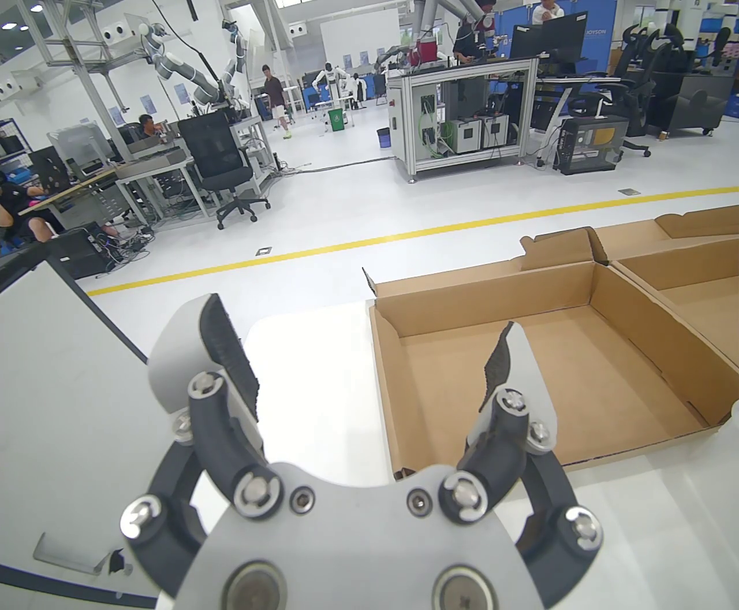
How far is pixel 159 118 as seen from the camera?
12.134 feet

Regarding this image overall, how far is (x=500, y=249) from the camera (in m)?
1.78

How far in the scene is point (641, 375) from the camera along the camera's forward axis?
0.960 ft

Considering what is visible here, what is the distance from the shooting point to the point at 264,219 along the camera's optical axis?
2.84 m

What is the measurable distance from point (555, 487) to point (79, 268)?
3822mm

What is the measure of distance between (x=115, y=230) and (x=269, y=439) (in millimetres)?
4199

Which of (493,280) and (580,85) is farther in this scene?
(580,85)

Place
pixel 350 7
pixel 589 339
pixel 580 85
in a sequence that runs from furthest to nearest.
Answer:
pixel 350 7, pixel 580 85, pixel 589 339

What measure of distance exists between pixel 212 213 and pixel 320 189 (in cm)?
131.8

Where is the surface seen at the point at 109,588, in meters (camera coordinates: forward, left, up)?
(0.357, 0.379, -0.423)

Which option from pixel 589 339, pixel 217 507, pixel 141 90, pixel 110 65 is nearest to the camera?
pixel 217 507

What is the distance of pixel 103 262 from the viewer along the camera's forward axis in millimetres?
2604

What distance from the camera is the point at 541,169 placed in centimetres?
259.4

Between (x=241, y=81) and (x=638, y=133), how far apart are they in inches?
204.27

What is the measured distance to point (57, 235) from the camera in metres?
2.41

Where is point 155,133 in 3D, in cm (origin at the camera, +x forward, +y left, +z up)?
(354.7, 277.7, 238.1)

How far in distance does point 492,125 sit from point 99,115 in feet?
14.39

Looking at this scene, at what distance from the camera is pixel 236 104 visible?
3.35m

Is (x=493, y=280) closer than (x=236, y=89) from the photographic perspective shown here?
Yes

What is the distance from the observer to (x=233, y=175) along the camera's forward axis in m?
2.69

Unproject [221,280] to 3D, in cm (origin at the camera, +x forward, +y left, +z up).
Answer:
(207.4, 104.3, 21.4)

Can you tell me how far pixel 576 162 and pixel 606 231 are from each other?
2.66 m
